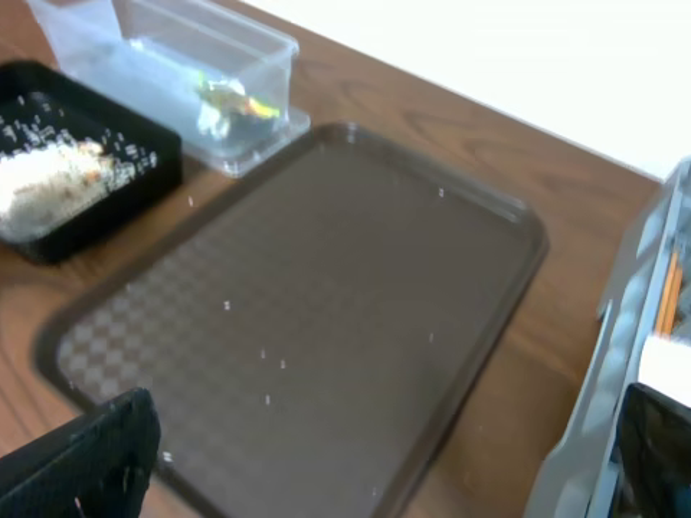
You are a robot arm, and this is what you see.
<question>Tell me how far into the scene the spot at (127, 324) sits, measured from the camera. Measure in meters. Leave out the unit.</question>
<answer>0.389</answer>
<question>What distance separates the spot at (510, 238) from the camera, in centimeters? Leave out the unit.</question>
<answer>47.7</answer>
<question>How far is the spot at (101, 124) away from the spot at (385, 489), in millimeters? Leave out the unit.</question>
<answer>496</answer>
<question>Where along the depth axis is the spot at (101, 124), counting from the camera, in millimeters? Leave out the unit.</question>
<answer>552</answer>
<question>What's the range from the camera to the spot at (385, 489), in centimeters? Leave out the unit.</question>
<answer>31.4</answer>
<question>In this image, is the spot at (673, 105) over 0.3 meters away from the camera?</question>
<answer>yep</answer>
